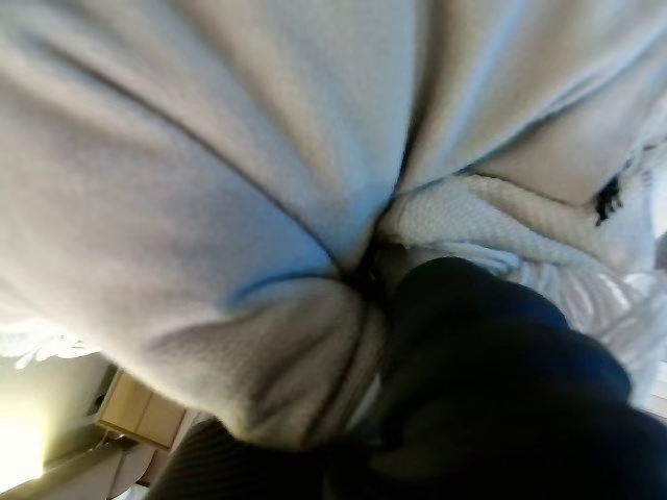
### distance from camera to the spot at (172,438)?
Close to 1176 millimetres.

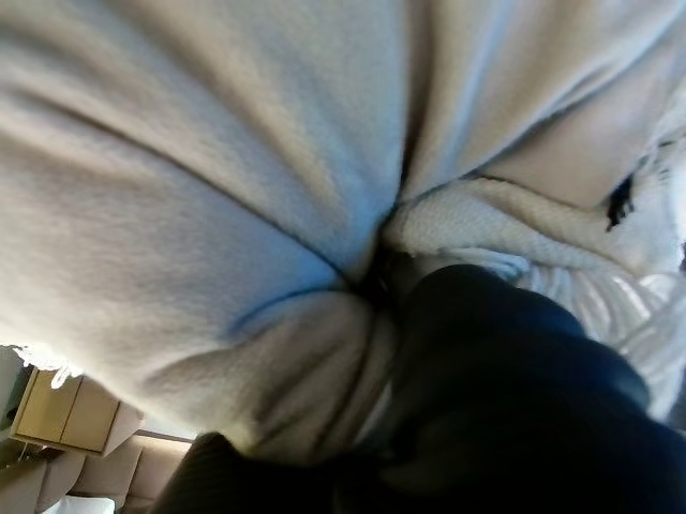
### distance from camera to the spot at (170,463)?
Close to 1440 millimetres.

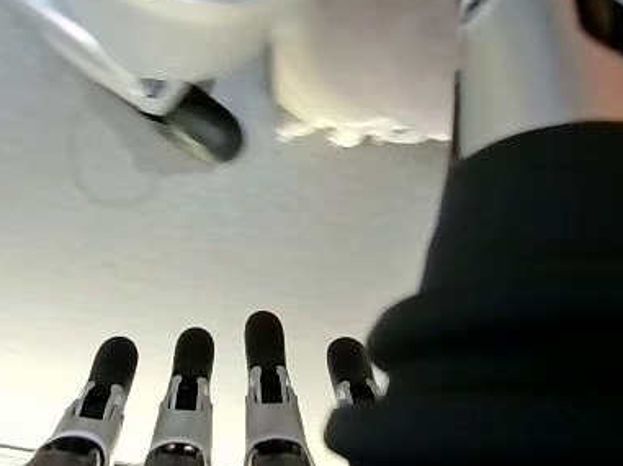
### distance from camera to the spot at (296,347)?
Close to 632 millimetres.

